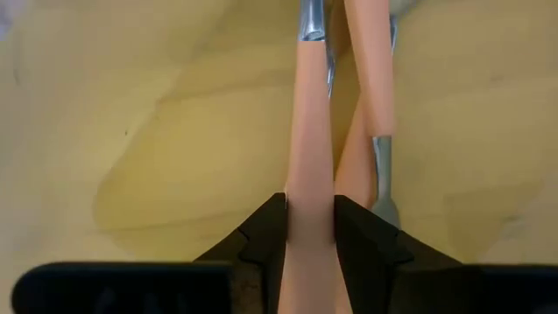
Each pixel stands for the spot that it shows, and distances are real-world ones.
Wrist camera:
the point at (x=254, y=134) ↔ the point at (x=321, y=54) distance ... 52 millimeters.
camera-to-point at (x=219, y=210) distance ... 137 millimeters.
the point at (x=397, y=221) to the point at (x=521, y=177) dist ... 57 millimeters.
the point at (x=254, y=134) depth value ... 134 millimeters.
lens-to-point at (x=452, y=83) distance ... 120 millimeters.
